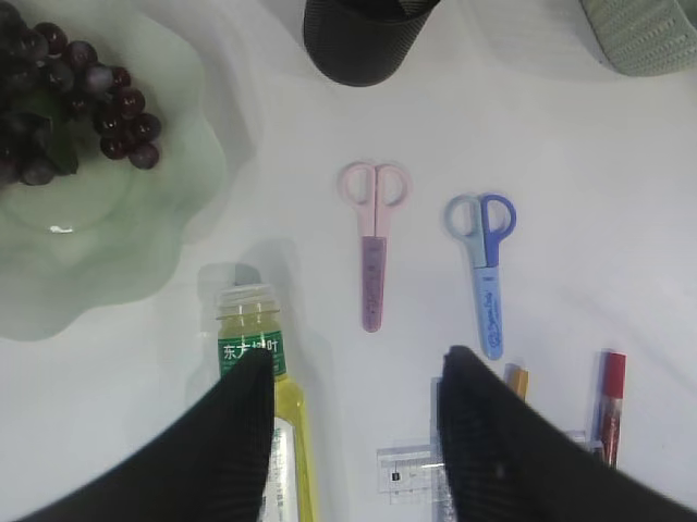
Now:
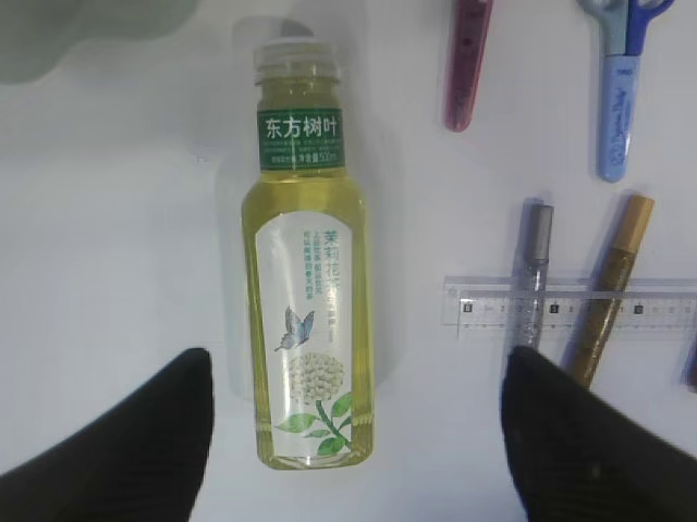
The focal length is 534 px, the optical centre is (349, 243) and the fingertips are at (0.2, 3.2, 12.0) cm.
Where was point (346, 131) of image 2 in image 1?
[286, 345]
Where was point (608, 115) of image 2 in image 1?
[482, 310]
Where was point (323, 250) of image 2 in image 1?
[270, 444]
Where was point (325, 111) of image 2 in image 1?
[268, 335]
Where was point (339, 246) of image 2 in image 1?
[282, 440]
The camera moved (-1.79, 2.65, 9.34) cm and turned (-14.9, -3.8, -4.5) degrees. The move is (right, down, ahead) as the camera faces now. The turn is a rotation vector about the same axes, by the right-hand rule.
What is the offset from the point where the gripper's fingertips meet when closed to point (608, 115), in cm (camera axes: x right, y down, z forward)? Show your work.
In image 1: (482, 310)
Lens distortion: small
With the camera's turn undone = (482, 310) rotated by (14.9, 3.8, 4.5) degrees = (520, 182)
Disparity in x = 520 − 608 = -88 px
Pixels from centre = 520 − 349 = 171 px
Depth = (focal length × move right − pixels from centre × move ahead) / disparity = (534 × (-1.79) − 171 × 9.34) / (-88) = (-955.86 − 1597.14) / (-88) = -2553 / (-88) = 29.0 cm
Right of the camera = (x − centre x) × depth / focal length = (608 − 349) × 29.0 / 534 = 14.1 cm
Down from the camera = (y − centre y) × depth / focal length = (115 − 243) × 29.0 / 534 = -7.0 cm
From the fingertips = (right, down, depth) − fingertips = (14.1, -7.0, 29.0) − (0.2, 3.2, 12.0) = (13.9, -10.2, 17.0) cm
If I closed now, would that point be between the fingertips? no
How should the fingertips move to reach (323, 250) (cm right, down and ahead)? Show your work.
In image 1: (270, 444)
Lens distortion: small
With the camera's turn undone = (270, 444) rotated by (14.9, 3.8, 4.5) degrees = (300, 291)
Disparity in y = 291 − 250 = 41 px
Pixels from centre = 291 − 243 = 48 px
Depth = (focal length × move down − pixels from centre × move ahead) / disparity = (534 × 2.65 − 48 × 9.34) / 41 = (1415.1 − 448.32) / 41 = 966.78 / 41 = 23.6 cm
Right of the camera = (x − centre x) × depth / focal length = (323 − 349) × 23.6 / 534 = -1.1 cm
Down from the camera = (y − centre y) × depth / focal length = (250 − 243) × 23.6 / 534 = 0.3 cm
From the fingertips = (right, down, depth) − fingertips = (-1.1, 0.3, 23.6) − (0.2, 3.2, 12.0) = (-1.3, -2.9, 11.6) cm
If I closed now, would that point be between the fingertips? no
